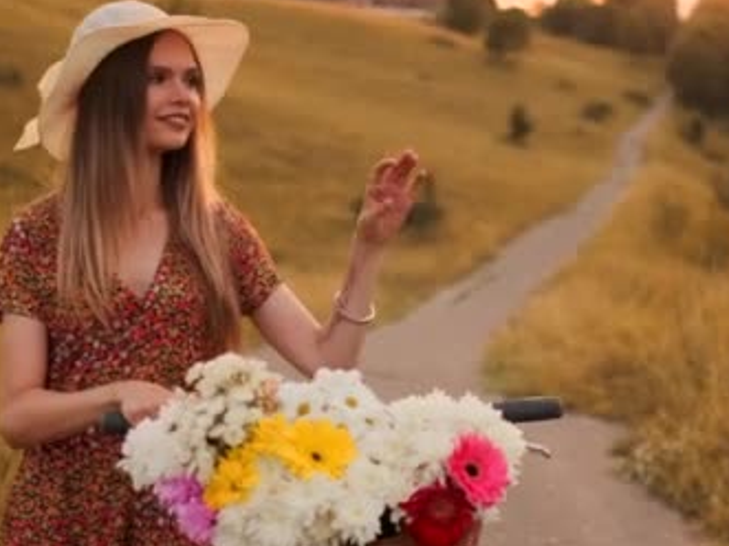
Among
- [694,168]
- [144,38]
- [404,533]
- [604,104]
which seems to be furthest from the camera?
[604,104]

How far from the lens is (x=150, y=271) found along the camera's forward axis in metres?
2.86

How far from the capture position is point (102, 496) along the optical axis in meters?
2.78

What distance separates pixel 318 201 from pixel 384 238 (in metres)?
27.7

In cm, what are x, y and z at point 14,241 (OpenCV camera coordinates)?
(-65, -6, 281)

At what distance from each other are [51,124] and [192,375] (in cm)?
127

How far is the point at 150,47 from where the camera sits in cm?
292

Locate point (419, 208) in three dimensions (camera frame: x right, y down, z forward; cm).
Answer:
(104, -123, 2869)

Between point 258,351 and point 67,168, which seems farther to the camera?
point 258,351

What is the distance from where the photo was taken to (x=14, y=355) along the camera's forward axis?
273 centimetres

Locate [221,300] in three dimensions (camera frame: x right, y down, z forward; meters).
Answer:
(-0.27, 0.05, 2.90)

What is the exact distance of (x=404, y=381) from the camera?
41.7 feet

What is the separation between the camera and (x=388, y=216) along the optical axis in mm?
2701

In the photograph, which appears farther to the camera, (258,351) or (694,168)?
(694,168)

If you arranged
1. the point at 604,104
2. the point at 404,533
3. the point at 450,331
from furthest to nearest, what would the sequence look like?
the point at 604,104, the point at 450,331, the point at 404,533

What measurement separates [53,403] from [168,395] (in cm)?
38

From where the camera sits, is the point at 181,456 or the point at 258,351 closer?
the point at 181,456

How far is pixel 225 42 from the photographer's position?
3.05 m

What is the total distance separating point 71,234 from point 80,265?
73 millimetres

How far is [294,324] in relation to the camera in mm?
3063

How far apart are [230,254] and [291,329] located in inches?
7.7

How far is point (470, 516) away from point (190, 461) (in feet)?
1.19

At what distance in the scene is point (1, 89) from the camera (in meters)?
33.6
